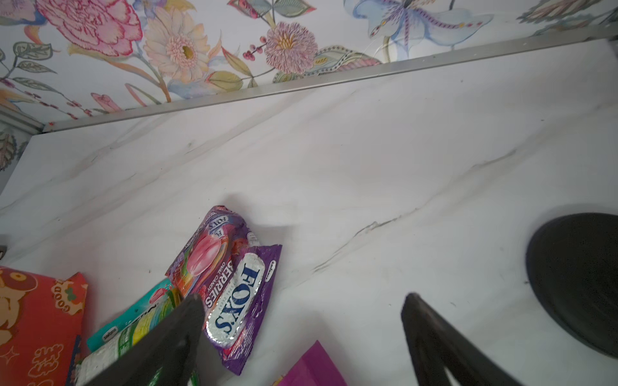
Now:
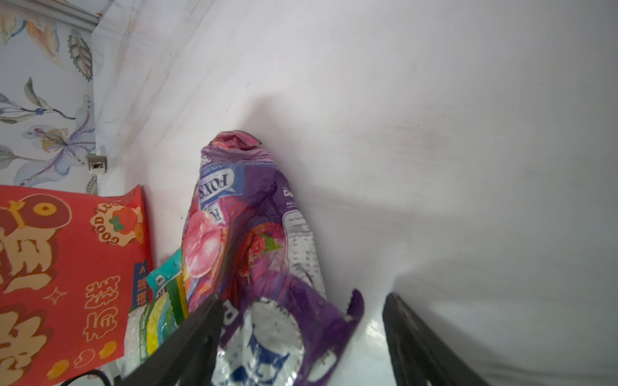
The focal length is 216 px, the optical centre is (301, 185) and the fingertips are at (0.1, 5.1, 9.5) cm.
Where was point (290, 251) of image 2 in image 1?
[252, 245]
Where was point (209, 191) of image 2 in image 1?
[216, 224]
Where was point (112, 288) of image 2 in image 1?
[54, 356]
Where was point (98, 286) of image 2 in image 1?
[45, 352]
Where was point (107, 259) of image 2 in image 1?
[57, 325]
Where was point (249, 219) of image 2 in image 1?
[233, 235]
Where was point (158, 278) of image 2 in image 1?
[109, 332]
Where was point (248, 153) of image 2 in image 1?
[230, 212]
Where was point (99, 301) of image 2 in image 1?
[41, 370]
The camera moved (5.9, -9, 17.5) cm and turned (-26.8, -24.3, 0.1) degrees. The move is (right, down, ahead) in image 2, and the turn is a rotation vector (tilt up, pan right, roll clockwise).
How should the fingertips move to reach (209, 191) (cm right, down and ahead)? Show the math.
Match in image 1: (216, 224)
Lens distortion: small
With the camera's turn undone = (216, 224) rotated by (26.8, 24.3, -0.1) degrees = (312, 120)
Disparity in x = 312 - 209 = 103 px
Pixels from centre = 312 - 301 = 11 px
Depth = (focal length * move right - pixels from centre * move ahead) / disparity = (216 * 5.9 - 11 * 17.5) / 103 = (1274.4 - 192.5) / 103 = 1081.9 / 103 = 10.5 cm
Right of the camera = (x - centre x) * depth / focal length = (209 - 301) * 10.5 / 216 = -4.5 cm
Down from the camera = (y - centre y) * depth / focal length = (191 - 185) * 10.5 / 216 = 0.3 cm
From the fingertips = (right, down, depth) - fingertips = (-4.5, 0.3, 10.5) - (0.1, 5.1, 9.5) = (-4.6, -4.8, 1.0) cm
Between the fingers? no
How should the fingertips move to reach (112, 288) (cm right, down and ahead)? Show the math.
Match in image 1: (54, 356)
Lens distortion: small
With the camera's turn undone = (54, 356) rotated by (26.8, 24.3, -0.1) degrees = (224, 207)
Disparity in x = 224 - 112 = 112 px
Pixels from centre = 224 - 301 = -77 px
Depth = (focal length * move right - pixels from centre * move ahead) / disparity = (216 * 5.9 - (-77) * 17.5) / 112 = (1274.4 - (-1347.5)) / 112 = 2621.9 / 112 = 23.4 cm
Right of the camera ≈ -20.6 cm
Down from the camera ≈ 10.4 cm
From the fingertips = (right, down, depth) - fingertips = (-20.6, 10.4, 23.4) - (0.1, 5.1, 9.5) = (-20.7, 5.3, 13.9) cm
Between the fingers? no
